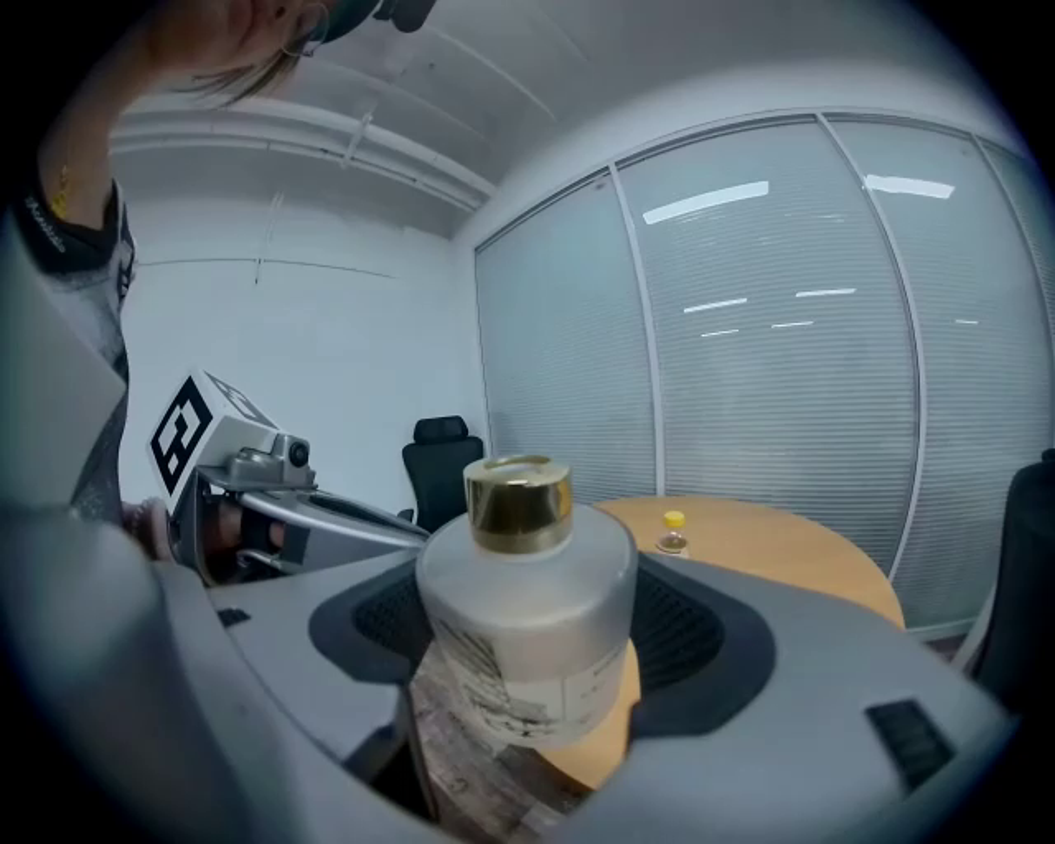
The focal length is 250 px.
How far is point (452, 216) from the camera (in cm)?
170.0
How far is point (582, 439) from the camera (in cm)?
123.2
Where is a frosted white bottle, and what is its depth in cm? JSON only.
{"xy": [525, 584], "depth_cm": 5.7}
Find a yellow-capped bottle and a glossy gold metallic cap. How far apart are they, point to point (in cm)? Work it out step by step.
Yellow-capped bottle: pixel (671, 543), depth ≈ 42.6 cm
Glossy gold metallic cap: pixel (518, 500), depth ≈ 6.2 cm
Gap across the image ≈ 35.1 cm
Depth gap = 42.6 − 6.2 = 36.4 cm
Distance = √(gap across the image² + depth gap²) = √(35.1² + 36.4²) = 50.6 cm
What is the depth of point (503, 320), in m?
1.475
